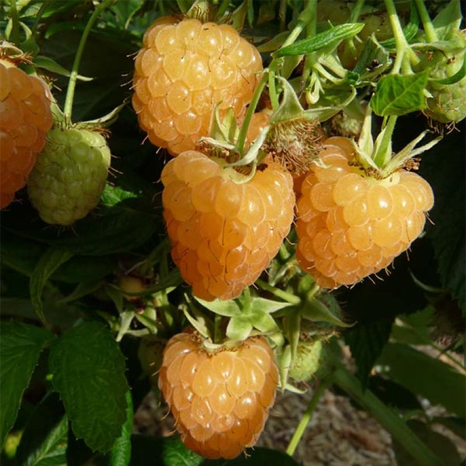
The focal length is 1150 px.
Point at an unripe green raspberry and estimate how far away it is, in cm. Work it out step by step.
Pixel: (69, 175)
Opposite edges: (48, 222), (88, 131)
Size in the image = sqrt((88 - 48)^2 + (222 - 131)^2) = 99 px
Actual size: about 1.7 cm
Distance from the camera = focal length * actual size / size in the image = 1150 * 1.7 / 99 = 19.7 cm
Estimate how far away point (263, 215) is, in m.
0.171
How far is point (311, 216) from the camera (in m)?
0.179
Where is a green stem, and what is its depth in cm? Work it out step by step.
Pixel: (308, 415)
Opposite edges: (288, 454), (330, 374)
Size in the image = sqrt((330 - 288)^2 + (454 - 374)^2) = 90 px
Actual size: about 2.1 cm
Distance from the camera = focal length * actual size / size in the image = 1150 * 2.1 / 90 = 26.8 cm
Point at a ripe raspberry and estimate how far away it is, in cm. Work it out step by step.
Pixel: (356, 217)
Opposite edges: (298, 261), (414, 173)
Size in the image = sqrt((414 - 298)^2 + (261 - 173)^2) = 146 px
Actual size: about 2.2 cm
Distance from the camera = focal length * actual size / size in the image = 1150 * 2.2 / 146 = 17.3 cm
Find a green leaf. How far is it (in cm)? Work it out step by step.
Pixel: (91, 383)
Opposite edges: (79, 325), (104, 451)
Size in the image = sqrt((104 - 79)^2 + (451 - 325)^2) = 128 px
Actual size: about 2.4 cm
Distance from the camera = focal length * actual size / size in the image = 1150 * 2.4 / 128 = 21.6 cm
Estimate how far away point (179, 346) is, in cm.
21.1
